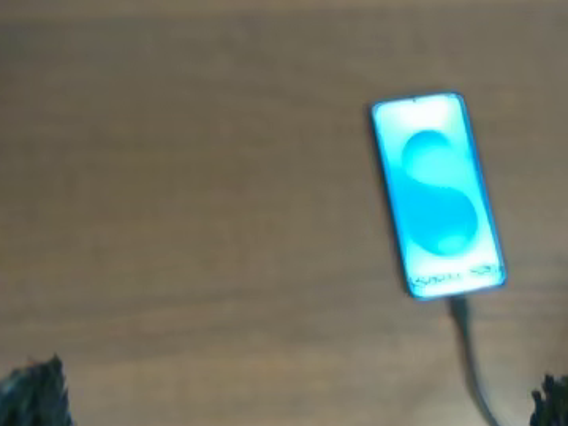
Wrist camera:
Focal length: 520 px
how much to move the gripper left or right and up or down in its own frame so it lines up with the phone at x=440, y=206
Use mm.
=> 99 millimeters to the right / 96 millimeters down
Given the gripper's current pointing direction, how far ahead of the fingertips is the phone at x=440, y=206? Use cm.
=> 29.2 centimeters
